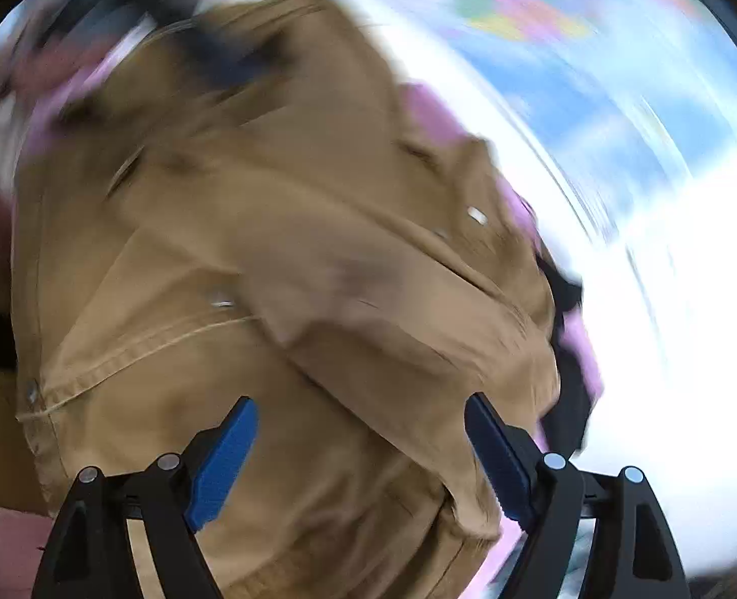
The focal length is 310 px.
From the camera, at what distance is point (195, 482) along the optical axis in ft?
0.196

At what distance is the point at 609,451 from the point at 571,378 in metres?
0.279

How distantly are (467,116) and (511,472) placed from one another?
55.5cm

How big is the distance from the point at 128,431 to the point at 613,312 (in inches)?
23.77

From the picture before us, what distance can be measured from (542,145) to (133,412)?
0.577m

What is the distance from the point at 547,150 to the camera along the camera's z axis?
393mm

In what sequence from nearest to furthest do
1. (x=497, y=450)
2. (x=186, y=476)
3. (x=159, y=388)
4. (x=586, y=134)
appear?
(x=186, y=476) → (x=497, y=450) → (x=159, y=388) → (x=586, y=134)

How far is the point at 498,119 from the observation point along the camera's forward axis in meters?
0.426

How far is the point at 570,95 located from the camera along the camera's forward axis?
1.073 ft

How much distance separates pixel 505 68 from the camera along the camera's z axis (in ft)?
1.231

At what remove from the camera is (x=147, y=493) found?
0.162 ft

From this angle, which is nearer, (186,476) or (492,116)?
(186,476)

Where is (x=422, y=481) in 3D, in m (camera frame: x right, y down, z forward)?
(0.042, 0.135, 0.201)

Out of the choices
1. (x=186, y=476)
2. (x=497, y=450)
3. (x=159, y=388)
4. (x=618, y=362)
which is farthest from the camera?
(x=618, y=362)

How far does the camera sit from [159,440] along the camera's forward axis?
0.417 feet

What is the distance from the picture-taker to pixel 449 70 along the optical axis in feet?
1.445

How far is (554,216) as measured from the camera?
42.6 cm

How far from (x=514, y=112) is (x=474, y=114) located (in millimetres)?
74

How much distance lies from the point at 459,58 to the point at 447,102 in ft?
0.314

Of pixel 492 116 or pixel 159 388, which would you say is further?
pixel 492 116

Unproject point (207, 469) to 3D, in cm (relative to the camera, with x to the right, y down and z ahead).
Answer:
(-4.3, 4.5, 6.6)

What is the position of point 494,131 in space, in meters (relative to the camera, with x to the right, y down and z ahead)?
(0.214, -0.287, 0.441)

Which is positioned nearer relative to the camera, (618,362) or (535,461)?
(535,461)
